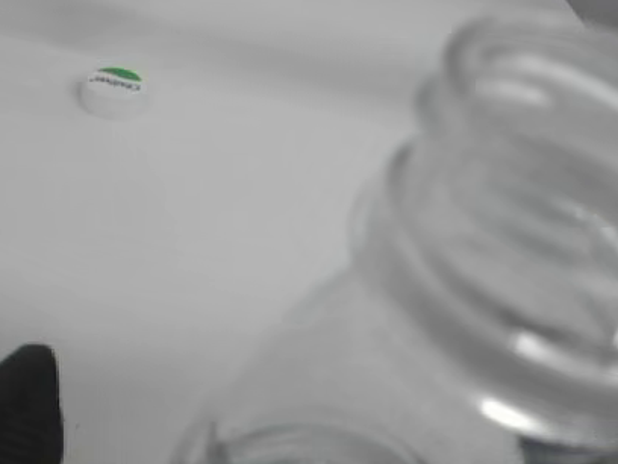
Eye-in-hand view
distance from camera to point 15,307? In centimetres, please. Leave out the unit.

26.0

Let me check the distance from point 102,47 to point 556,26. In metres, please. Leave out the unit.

0.396

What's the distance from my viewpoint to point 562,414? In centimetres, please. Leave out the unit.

29.2

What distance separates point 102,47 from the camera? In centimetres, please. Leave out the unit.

41.2

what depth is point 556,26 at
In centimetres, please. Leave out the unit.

62.7

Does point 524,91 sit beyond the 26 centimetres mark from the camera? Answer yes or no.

yes

